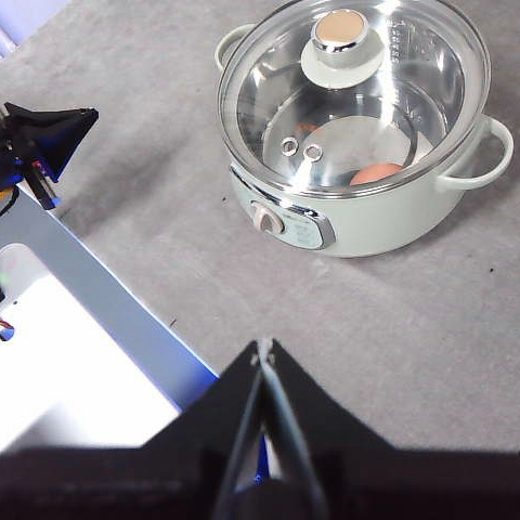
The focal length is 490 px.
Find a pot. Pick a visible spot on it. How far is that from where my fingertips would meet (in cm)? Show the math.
Where the fingertips would meet: pixel (263, 352), depth ≈ 13.4 cm
Pot: pixel (364, 207), depth ≈ 40.5 cm
Ahead = object depth − fingertip depth = 40.5 − 13.4 = 27.1 cm
Right of the fingertips ≈ 8.3 cm
Down from the fingertips ≈ -6.8 cm
Total distance = √(ahead² + right² + down²) = √(27.1² + 8.3² + (-6.8)²) = 29.1 cm
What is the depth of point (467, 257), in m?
0.488
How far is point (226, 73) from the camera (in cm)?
47.4
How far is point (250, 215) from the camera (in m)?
0.475
